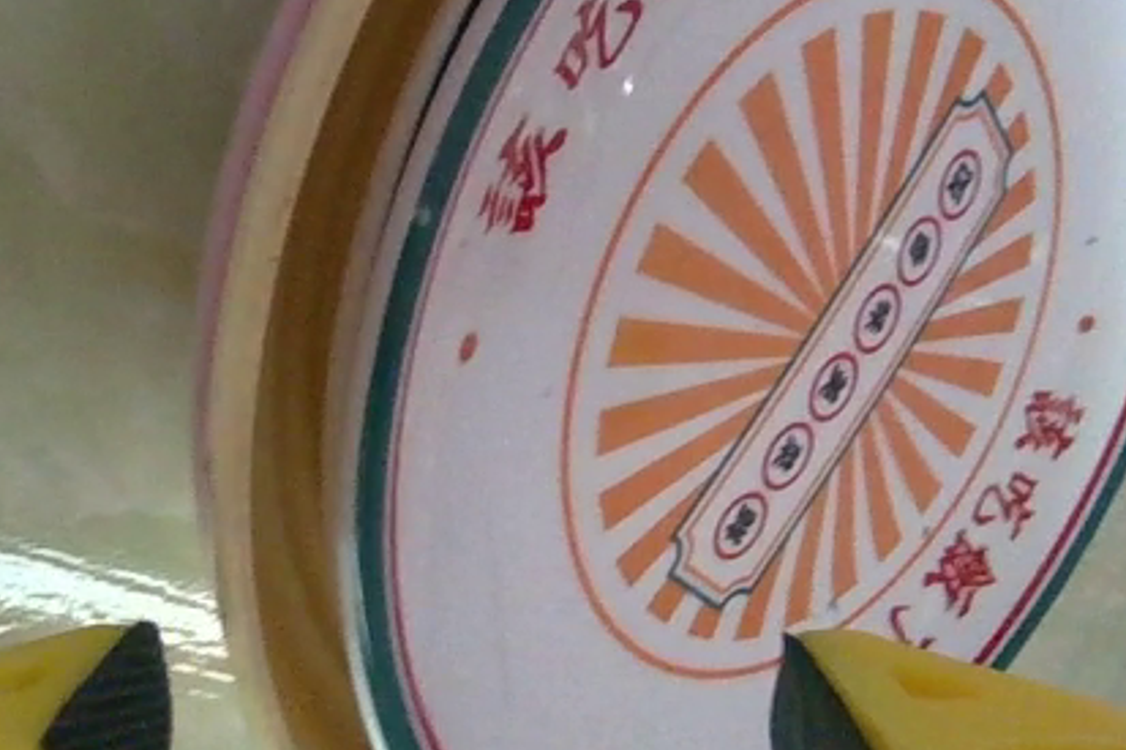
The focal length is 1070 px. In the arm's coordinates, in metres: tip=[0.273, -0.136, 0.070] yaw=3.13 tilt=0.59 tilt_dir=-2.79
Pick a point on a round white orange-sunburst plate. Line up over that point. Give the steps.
Round white orange-sunburst plate: at (775, 282)
Where the gripper would land: (377, 522)
Offset right in the image: about 0.067 m
Offset up in the image: about 0.012 m
Image right, in the arm's axes = (cos(yaw), sin(yaw)) = (cos(3.13), sin(3.13)) = (-1.000, 0.012)
Image up, in the arm's axes = (-sin(yaw), cos(yaw)) = (-0.012, -1.000)
Move = offset right * image right + offset up * image up = 0.067 * (-1.000, 0.012) + 0.012 * (-0.012, -1.000) = (-0.067, -0.011) m
Target = tip + move = (0.273, -0.136) + (-0.067, -0.011) = (0.206, -0.147) m
Distance to move = sqrt((-0.067)^2 + (-0.011)^2) = 0.068 m
Lined up already (within 0.02 m)? 0.068 >= 0.02, so no
